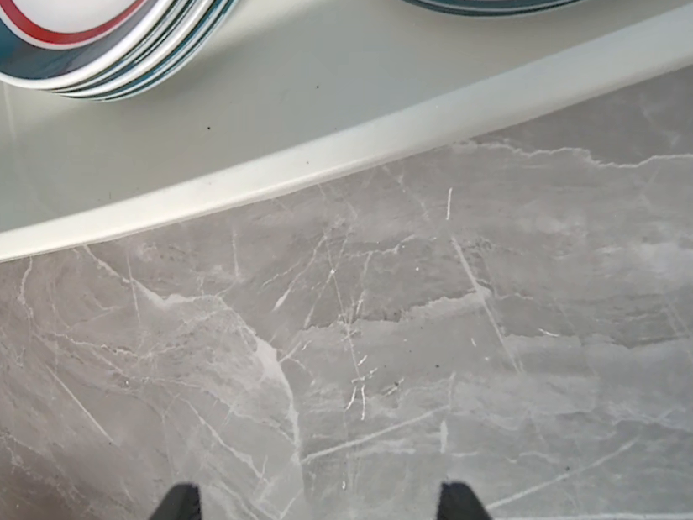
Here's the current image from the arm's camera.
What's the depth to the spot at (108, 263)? Somewhere near 304mm.
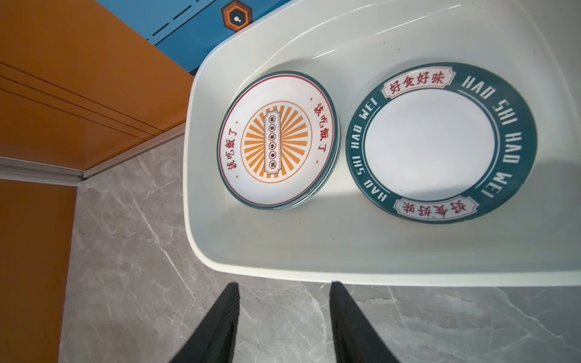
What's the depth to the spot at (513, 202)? Somewhere near 216mm.
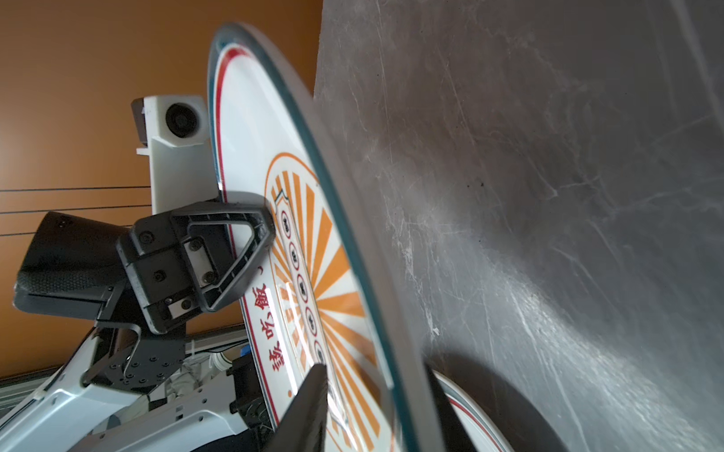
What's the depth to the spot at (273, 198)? Somewhere near 150mm.
